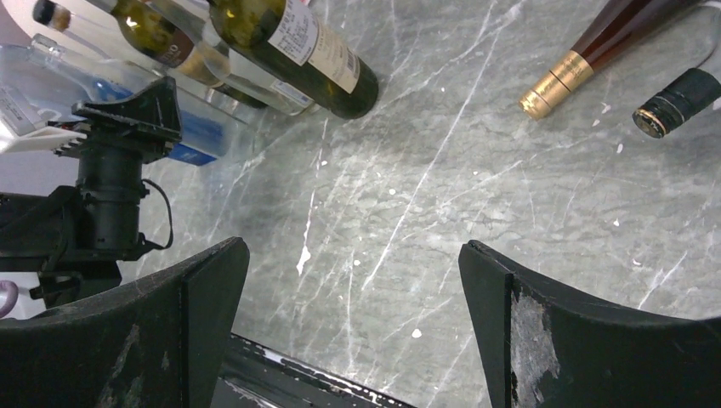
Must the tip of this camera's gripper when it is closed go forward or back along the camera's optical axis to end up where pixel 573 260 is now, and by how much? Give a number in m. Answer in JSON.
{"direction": "forward", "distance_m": 0.181}

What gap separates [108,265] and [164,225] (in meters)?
0.27

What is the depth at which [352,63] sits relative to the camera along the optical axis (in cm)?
40.8

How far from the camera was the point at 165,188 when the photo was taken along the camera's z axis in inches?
26.30

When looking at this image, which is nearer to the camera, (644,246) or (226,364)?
(644,246)

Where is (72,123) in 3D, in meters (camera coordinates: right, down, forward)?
(-0.293, -0.078, 0.363)

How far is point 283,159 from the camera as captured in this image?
532 millimetres

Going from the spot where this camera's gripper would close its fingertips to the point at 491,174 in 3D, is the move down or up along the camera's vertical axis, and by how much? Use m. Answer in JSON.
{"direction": "up", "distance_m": 0.047}

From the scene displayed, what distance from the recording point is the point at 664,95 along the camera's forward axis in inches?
10.66

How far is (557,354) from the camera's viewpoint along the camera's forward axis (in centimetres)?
7.4

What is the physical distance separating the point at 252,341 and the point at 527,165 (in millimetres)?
412

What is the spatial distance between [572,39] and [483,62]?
0.285ft

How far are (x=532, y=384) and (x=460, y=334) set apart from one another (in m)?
0.30

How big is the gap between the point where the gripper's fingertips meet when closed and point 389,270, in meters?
0.28

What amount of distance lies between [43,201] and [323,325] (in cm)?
30.9

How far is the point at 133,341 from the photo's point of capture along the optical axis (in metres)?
0.08

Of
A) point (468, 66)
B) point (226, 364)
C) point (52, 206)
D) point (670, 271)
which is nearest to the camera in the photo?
point (670, 271)

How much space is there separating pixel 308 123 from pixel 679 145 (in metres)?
0.41

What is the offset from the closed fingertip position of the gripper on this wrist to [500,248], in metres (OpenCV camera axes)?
(0.137, 0.027, 0.214)

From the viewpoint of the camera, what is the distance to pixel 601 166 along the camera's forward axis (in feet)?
1.09

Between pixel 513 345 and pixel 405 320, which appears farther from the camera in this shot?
pixel 405 320

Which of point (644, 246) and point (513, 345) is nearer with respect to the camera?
point (513, 345)

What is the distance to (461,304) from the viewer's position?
37.2cm

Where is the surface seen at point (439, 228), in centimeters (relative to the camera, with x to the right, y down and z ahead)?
(7.8, 2.8, 39.8)

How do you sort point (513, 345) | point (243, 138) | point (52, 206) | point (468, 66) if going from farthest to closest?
point (243, 138), point (468, 66), point (52, 206), point (513, 345)

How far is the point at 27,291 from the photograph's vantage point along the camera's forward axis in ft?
1.14

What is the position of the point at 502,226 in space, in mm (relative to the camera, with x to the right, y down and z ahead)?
(135, 24, 366)
